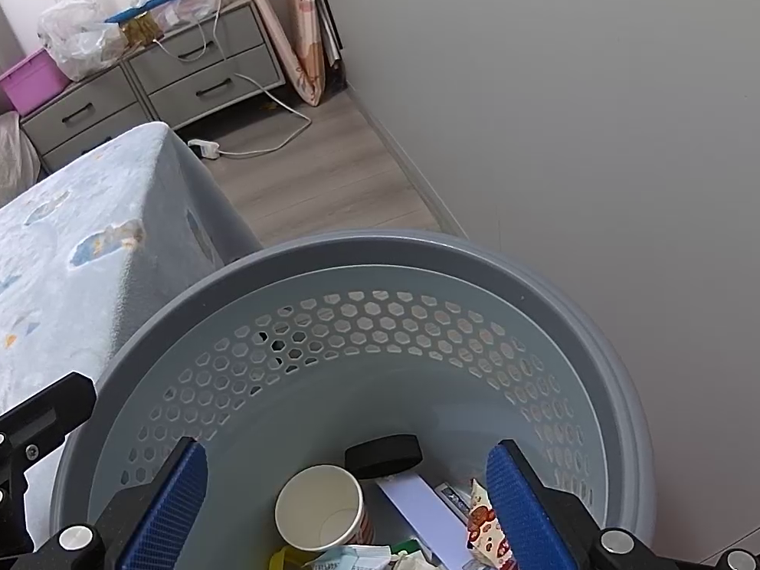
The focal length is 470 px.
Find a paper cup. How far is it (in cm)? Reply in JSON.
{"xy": [320, 507], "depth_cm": 34.5}
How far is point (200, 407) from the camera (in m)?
0.279
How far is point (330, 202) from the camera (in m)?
1.145
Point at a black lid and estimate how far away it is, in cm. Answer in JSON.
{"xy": [381, 453], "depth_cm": 35.8}
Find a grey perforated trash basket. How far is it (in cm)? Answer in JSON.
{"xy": [614, 361], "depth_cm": 16.2}
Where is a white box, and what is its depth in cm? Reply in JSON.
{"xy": [427, 515], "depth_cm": 34.3}
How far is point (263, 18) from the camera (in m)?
1.286
